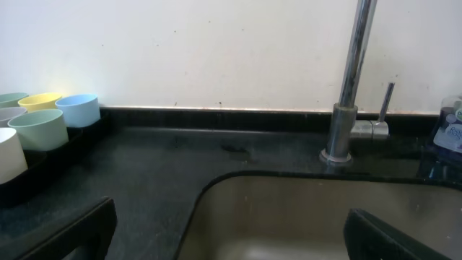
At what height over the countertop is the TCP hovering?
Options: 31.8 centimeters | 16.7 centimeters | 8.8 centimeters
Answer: 16.7 centimeters
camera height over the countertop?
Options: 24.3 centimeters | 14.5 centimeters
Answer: 24.3 centimeters
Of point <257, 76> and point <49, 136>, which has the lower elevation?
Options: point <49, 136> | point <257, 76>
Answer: point <49, 136>
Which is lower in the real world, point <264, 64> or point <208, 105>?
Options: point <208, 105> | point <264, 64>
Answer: point <208, 105>
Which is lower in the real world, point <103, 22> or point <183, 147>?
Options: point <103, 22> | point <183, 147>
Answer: point <183, 147>
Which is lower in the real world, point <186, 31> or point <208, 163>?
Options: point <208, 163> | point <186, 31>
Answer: point <208, 163>
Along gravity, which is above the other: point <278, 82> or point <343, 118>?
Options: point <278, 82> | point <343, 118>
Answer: point <278, 82>
